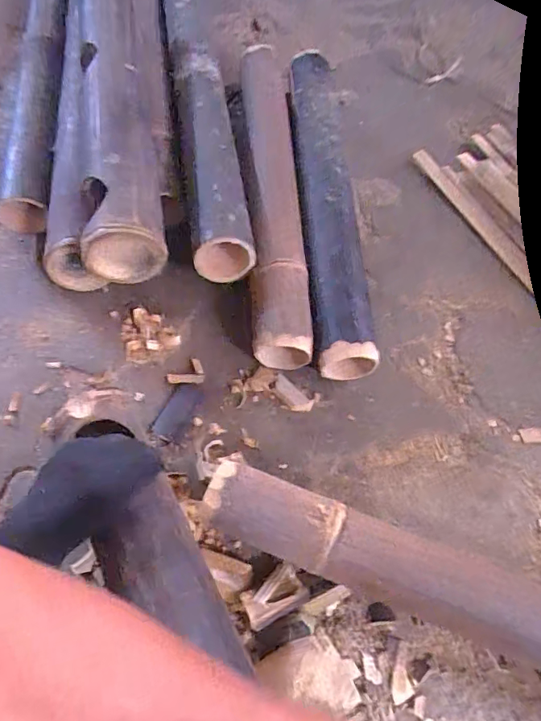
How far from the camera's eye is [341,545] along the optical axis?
413 millimetres

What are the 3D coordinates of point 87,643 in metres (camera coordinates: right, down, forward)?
(-0.085, 0.131, 0.216)

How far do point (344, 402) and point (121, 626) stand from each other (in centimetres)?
36.1

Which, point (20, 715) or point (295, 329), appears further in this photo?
point (295, 329)

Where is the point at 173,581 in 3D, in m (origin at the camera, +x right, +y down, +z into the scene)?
(-0.078, 0.179, 0.376)

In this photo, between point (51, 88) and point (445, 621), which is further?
point (51, 88)

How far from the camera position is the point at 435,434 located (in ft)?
1.750

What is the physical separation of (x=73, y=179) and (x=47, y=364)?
22.3cm

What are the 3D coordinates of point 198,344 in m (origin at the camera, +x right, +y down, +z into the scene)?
(-0.089, -0.019, 0.574)

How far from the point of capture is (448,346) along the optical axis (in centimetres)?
58.2

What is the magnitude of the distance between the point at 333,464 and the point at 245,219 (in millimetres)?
294

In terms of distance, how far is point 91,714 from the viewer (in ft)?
0.693

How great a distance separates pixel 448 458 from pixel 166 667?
38.7 centimetres

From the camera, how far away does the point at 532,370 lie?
1.873 feet

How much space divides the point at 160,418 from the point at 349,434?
21.6 centimetres

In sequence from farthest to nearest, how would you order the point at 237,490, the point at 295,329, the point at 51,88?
the point at 51,88 > the point at 295,329 > the point at 237,490

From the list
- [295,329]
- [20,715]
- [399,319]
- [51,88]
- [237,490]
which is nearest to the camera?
[20,715]

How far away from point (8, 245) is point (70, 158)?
0.159 m

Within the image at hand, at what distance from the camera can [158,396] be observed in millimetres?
545

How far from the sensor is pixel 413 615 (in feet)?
1.476

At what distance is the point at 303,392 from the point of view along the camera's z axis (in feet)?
1.783

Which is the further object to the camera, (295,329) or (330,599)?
(295,329)

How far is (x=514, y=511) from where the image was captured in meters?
0.497
